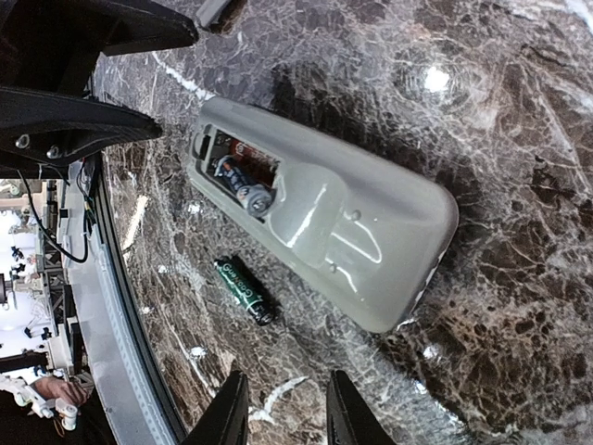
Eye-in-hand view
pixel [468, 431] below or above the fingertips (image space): below
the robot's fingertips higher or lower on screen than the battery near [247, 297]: lower
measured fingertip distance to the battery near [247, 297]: 6 centimetres
